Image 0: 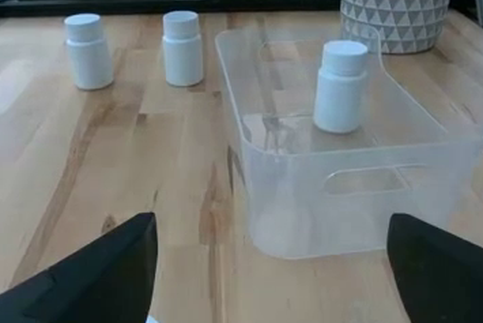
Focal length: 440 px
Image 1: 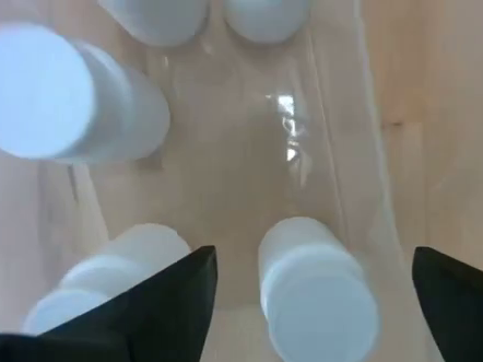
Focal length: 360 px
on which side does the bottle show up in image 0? Right.
